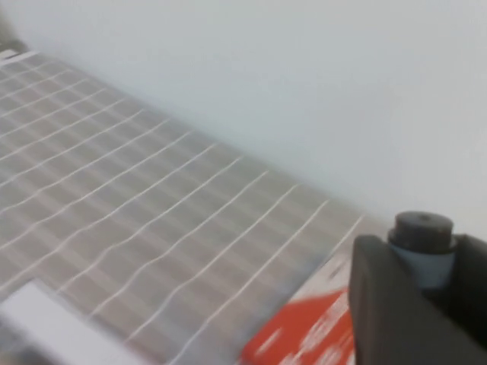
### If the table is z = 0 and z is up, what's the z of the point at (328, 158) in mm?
54 mm.

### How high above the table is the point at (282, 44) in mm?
185 mm.

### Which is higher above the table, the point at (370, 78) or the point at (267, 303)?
The point at (370, 78).

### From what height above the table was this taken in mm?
403 mm.

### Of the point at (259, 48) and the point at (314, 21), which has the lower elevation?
The point at (259, 48).

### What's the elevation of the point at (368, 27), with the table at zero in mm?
233 mm.

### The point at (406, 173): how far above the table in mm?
80 mm.

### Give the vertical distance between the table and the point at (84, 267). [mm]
0 mm.

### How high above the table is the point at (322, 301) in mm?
15 mm.

